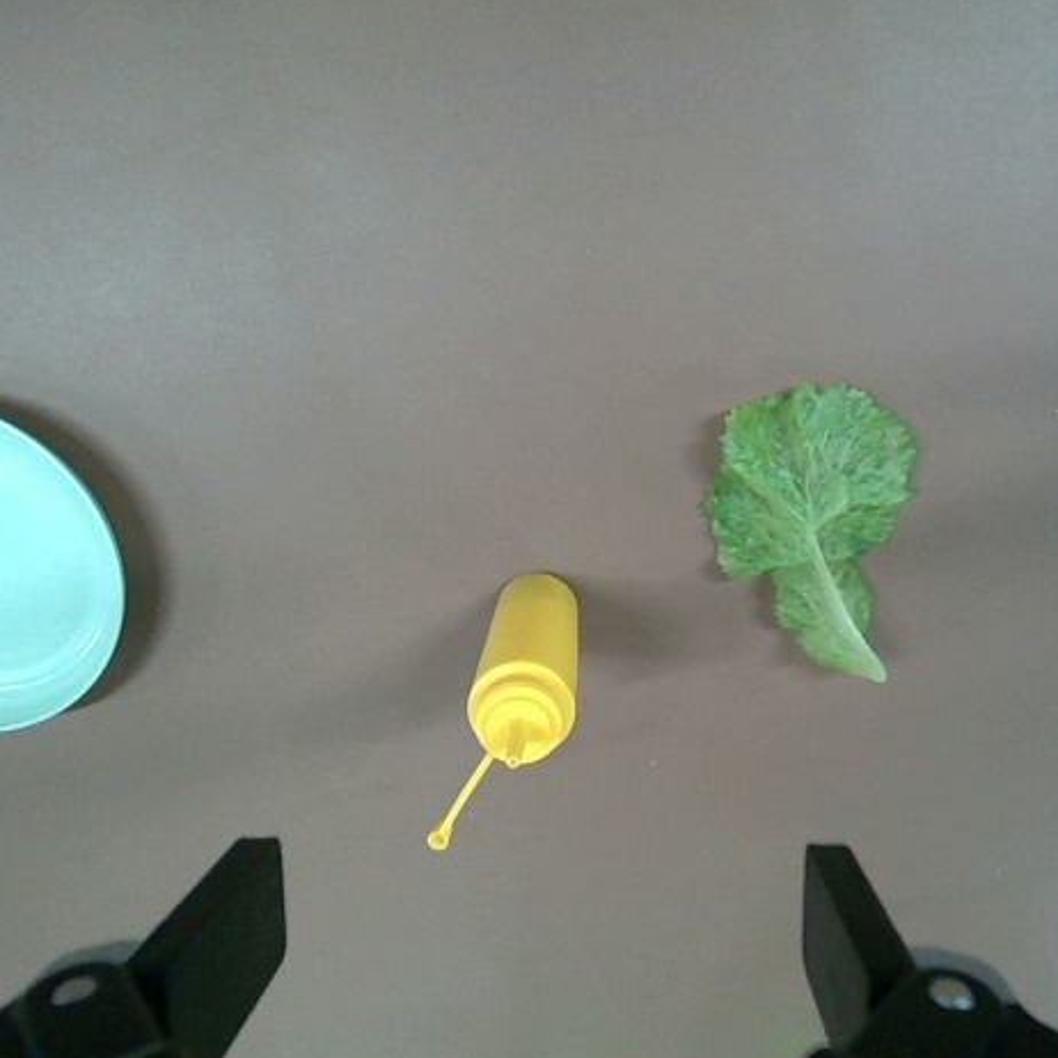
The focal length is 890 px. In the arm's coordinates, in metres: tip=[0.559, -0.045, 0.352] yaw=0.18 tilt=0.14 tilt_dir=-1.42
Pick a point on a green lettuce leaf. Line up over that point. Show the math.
Green lettuce leaf: pixel (811, 486)
Spot straight below the gripper: (586, 492)
Gap right in the image ≈ 0.124 m
Gap up in the image ≈ 0.006 m
Image right, in the arm's axes = (cos(yaw), sin(yaw)) = (cos(0.18), sin(0.18)) = (0.984, 0.179)
Image up, in the arm's axes = (-sin(yaw), cos(yaw)) = (-0.179, 0.984)
Move = gap right × image right + gap up × image up = 0.124 × (0.984, 0.179) + 0.006 × (-0.179, 0.984) = (0.121, 0.028) m
New position = tip + move = (0.559, -0.045) + (0.121, 0.028) = (0.680, -0.017) m
Length of the move = √(0.121² + 0.028²) = 0.124 m
Lined up already (within 0.02 m)? 0.124 ≥ 0.02, so no
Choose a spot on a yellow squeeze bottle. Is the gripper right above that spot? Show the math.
Yellow squeeze bottle: pixel (520, 704)
Spot straight below the gripper: (586, 492)
Gap right in the image ≈ -0.026 m
Gap up in the image ≈ -0.063 m
Image right, in the arm's axes = (cos(yaw), sin(yaw)) = (cos(0.18), sin(0.18)) = (0.984, 0.179)
Image up, in the arm's axes = (-sin(yaw), cos(yaw)) = (-0.179, 0.984)
Move = gap right × image right + gap up × image up = -0.026 × (0.984, 0.179) + (-0.063) × (-0.179, 0.984) = (-0.014, -0.067) m
New position = tip + move = (0.559, -0.045) + (-0.014, -0.067) = (0.545, -0.112) m
Length of the move = √((-0.014)² + (-0.067)²) = 0.068 m
Lined up (within 0.02 m)? 0.068 ≥ 0.02, so no
